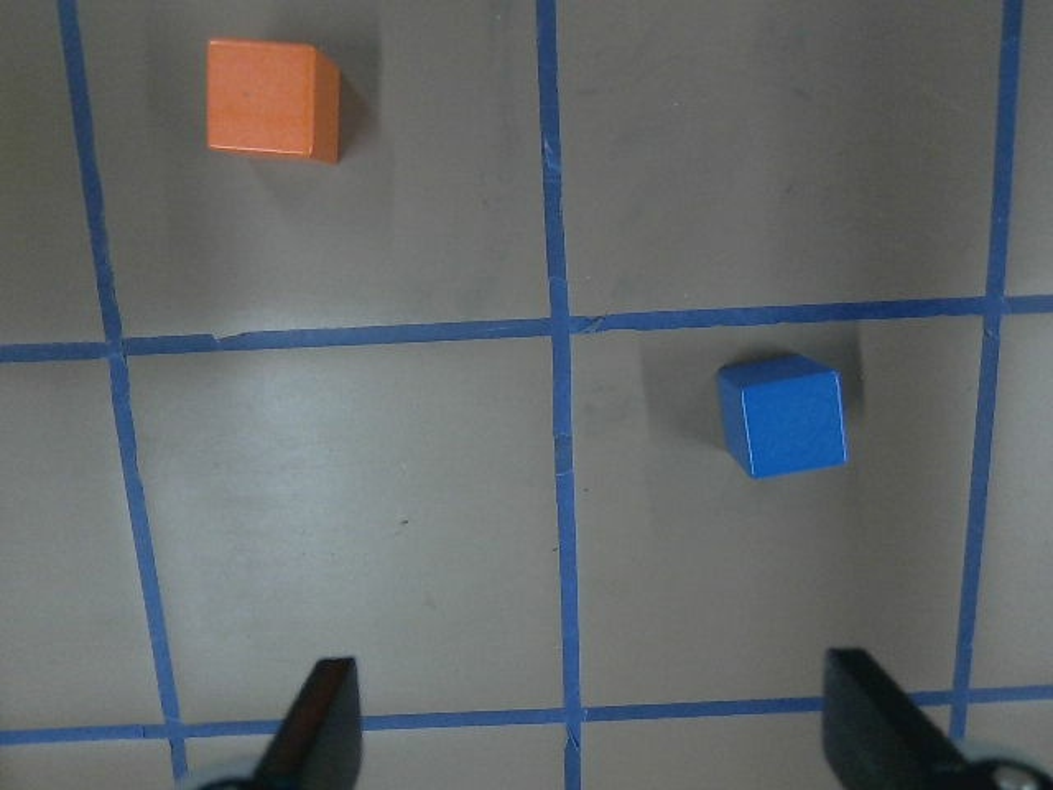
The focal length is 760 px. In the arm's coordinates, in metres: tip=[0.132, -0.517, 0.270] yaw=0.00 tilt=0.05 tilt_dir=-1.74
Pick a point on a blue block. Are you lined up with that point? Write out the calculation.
Blue block: pixel (780, 404)
Going straight down, the gripper lands at: (557, 428)
Gap right in the picture: about 0.110 m
Gap up in the picture: about 0.020 m
Picture right, in the arm's axes = (cos(yaw), sin(yaw)) = (cos(0.00), sin(0.00)) = (1.000, 0.000)
Picture up, in the arm's axes = (-sin(yaw), cos(yaw)) = (0.000, 1.000)
Move = gap right * picture right + gap up * picture up = 0.110 * (1.000, 0.000) + 0.020 * (0.000, 1.000) = (0.110, 0.020) m
Goal = tip + move = (0.132, -0.517) + (0.110, 0.020) = (0.242, -0.497) m
Distance to move = sqrt(0.110^2 + 0.020^2) = 0.112 m
Lined up (within 0.02 m)? 0.112 >= 0.02, so no
